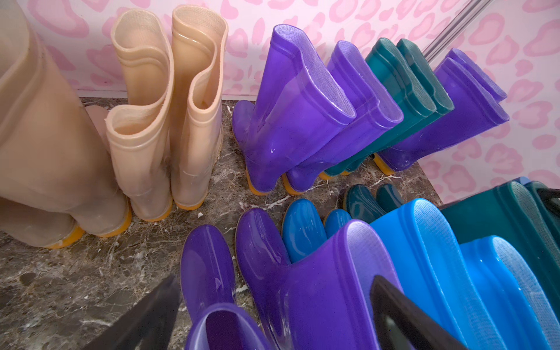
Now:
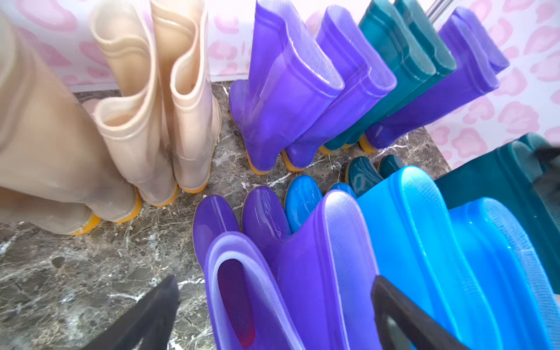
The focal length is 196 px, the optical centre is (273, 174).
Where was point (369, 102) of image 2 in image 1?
[376, 133]
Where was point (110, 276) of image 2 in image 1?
[86, 298]
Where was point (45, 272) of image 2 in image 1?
[10, 290]
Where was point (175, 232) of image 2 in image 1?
[165, 251]
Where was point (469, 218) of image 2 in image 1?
[479, 255]
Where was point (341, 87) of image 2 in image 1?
[353, 115]
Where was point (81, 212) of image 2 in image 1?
[64, 223]
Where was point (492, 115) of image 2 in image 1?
[479, 155]
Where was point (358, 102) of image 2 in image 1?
[365, 132]
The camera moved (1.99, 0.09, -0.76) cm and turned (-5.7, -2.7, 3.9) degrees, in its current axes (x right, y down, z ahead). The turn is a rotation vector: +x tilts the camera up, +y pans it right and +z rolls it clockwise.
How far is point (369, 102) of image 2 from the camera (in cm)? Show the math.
In image 1: (376, 133)
Lens distortion: small
Corrected for the turn = (376, 133) rotated by (5.7, 2.7, -3.9) degrees = (387, 103)
Shift in x = 387 − 369 = 18 px
Pixels from centre = 387 − 273 = 114 px
Depth = (focal length × move right − pixels from centre × move ahead) / shift = (196 × 1.99 − 114 × (-0.76)) / 18 = (390.04 − (-86.64)) / 18 = 476.68 / 18 = 26.5 cm
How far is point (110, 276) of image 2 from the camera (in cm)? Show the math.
In image 1: (86, 298)
Lens distortion: small, but non-square pixels can throw off triangulation
Estimated depth ≈ 32.1 cm
